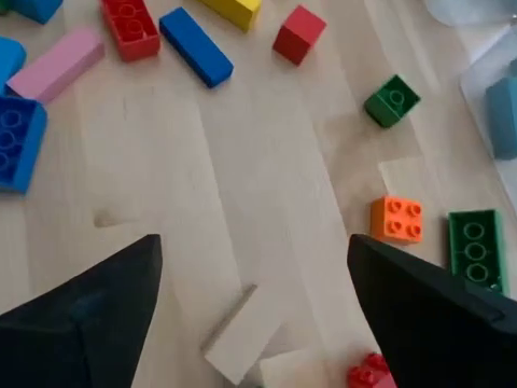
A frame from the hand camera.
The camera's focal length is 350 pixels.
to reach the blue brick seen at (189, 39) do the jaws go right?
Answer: no
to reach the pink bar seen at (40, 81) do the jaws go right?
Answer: no
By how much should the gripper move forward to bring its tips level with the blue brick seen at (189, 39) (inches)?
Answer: ~8.6 in
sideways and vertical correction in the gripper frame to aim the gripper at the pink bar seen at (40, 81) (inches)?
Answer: left: 5.8 in, then up: 1.7 in
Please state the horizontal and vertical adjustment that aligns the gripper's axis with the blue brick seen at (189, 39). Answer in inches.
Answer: left: 1.6 in, then up: 2.9 in
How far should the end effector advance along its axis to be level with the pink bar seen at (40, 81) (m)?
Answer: ~0.176 m
